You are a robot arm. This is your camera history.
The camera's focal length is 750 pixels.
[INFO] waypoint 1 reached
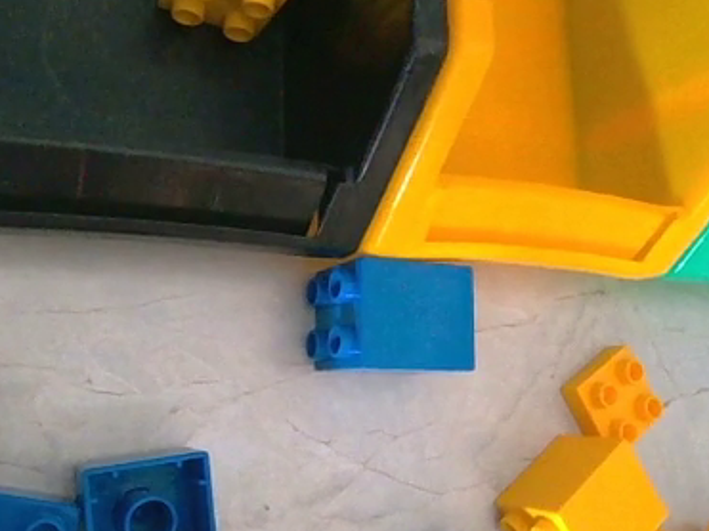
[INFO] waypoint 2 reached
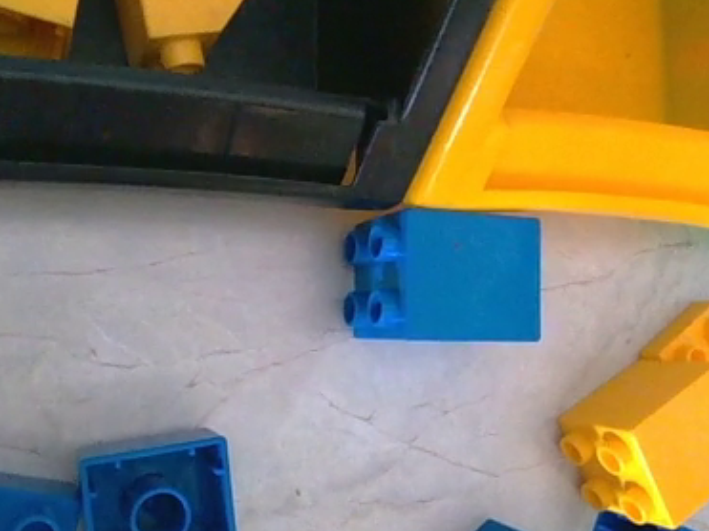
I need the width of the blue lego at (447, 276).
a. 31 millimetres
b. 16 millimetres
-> a
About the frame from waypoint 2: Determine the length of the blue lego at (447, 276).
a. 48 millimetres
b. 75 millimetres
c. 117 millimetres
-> a
